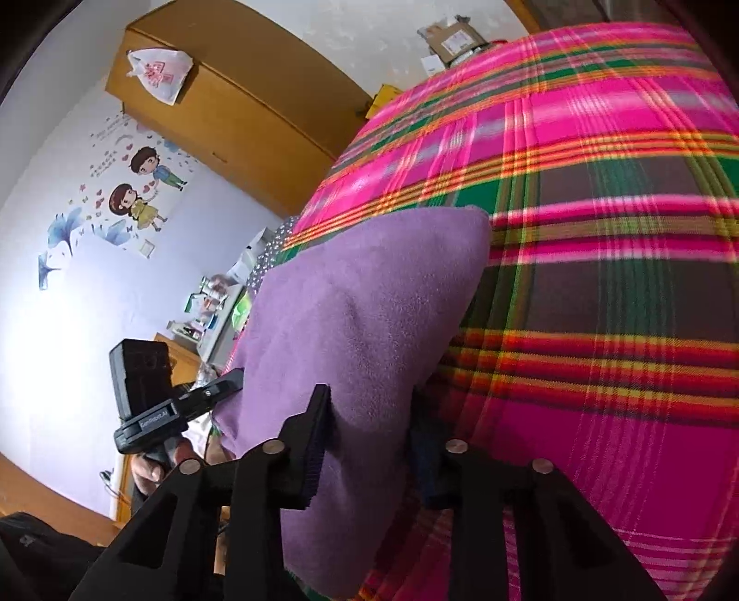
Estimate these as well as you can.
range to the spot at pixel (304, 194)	138.6 centimeters
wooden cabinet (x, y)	(240, 125)
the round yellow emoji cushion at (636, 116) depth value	Can't see any round yellow emoji cushion
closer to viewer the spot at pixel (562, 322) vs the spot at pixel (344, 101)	The spot at pixel (562, 322)
